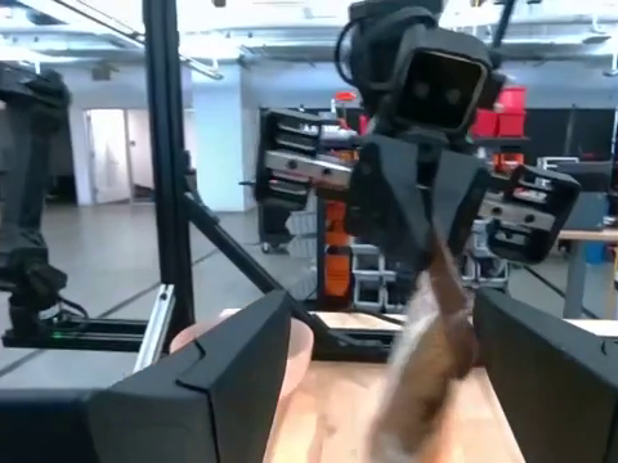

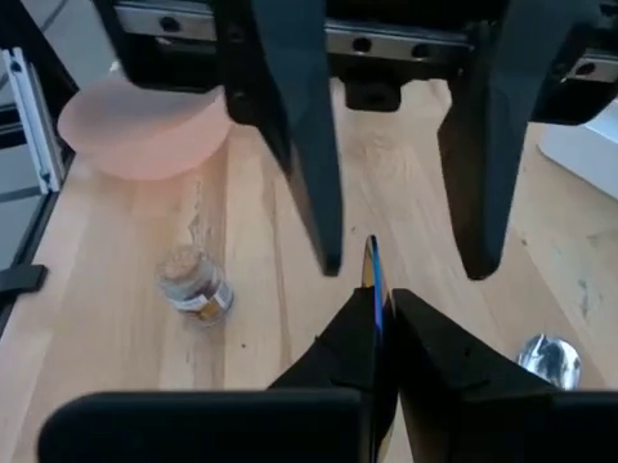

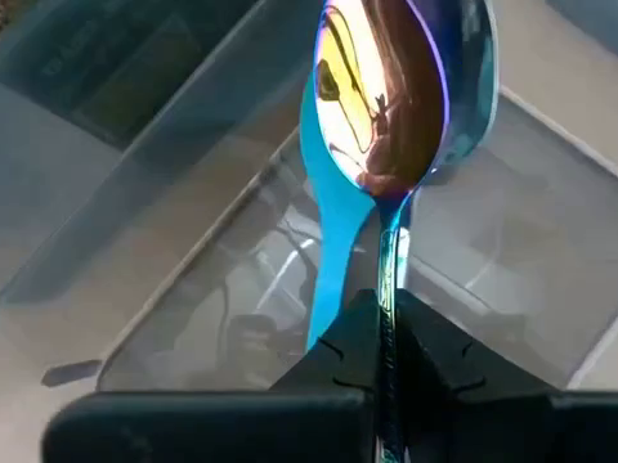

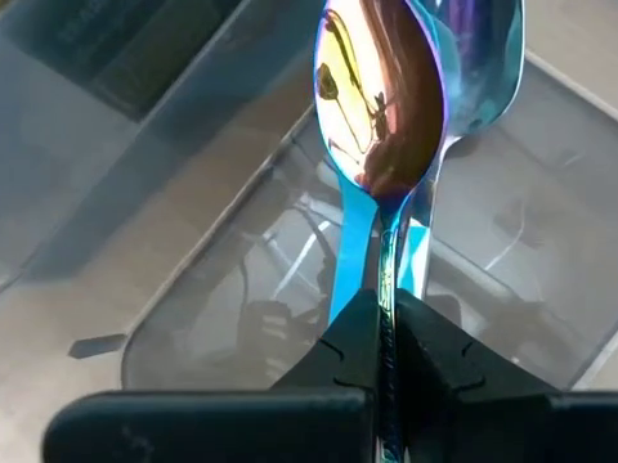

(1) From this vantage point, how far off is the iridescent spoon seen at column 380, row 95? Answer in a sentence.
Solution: In camera coordinates, the iridescent spoon seen at column 380, row 95 has a depth of 0.1 m.
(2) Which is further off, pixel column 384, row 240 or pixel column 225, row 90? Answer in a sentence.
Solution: Checking pixel column 384, row 240 against pixel column 225, row 90, the farther from the camera turns out to be pixel column 225, row 90.
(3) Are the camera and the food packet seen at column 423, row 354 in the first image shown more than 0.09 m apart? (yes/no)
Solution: Yes.
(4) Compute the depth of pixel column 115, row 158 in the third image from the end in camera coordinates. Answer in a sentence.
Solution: By my estimate, pixel column 115, row 158 in the third image from the end is 0.4 m from the camera.
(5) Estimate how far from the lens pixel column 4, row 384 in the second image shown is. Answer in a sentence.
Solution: Pixel column 4, row 384 in the second image shown appears at a camera distance of 0.3 m.
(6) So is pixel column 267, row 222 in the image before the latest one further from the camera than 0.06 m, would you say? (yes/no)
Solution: Yes.
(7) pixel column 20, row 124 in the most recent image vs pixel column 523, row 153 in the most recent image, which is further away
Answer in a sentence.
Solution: Between pixel column 523, row 153 in the most recent image and pixel column 20, row 124 in the most recent image, the one that lies farther from the camera is pixel column 20, row 124 in the most recent image.
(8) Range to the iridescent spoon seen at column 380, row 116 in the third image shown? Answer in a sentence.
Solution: In camera coordinates, the iridescent spoon seen at column 380, row 116 in the third image shown has a depth of 0.1 m.
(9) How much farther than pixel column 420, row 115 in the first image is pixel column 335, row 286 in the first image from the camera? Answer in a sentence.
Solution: Along the optical axis, pixel column 335, row 286 in the first image is offset behind pixel column 420, row 115 in the first image by 2.4 m.
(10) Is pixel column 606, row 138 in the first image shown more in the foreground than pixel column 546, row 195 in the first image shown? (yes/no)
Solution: No.
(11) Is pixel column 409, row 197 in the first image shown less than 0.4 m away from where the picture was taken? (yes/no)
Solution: Yes.
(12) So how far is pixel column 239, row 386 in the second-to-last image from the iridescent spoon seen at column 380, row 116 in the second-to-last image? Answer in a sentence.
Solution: The distance separating pixel column 239, row 386 in the second-to-last image and the iridescent spoon seen at column 380, row 116 in the second-to-last image is roughly 0.1 m.
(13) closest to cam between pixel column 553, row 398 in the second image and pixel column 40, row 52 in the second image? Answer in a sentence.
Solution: Measured from the camera, the closer of pixel column 553, row 398 in the second image and pixel column 40, row 52 in the second image is pixel column 553, row 398 in the second image.
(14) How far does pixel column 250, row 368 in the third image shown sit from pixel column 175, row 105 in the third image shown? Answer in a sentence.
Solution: The direct distance between pixel column 175, row 105 in the third image shown and pixel column 250, row 368 in the third image shown works out to 0.1 m.
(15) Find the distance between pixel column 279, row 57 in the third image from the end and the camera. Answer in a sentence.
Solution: Pixel column 279, row 57 in the third image from the end appears at a camera distance of 0.1 m.
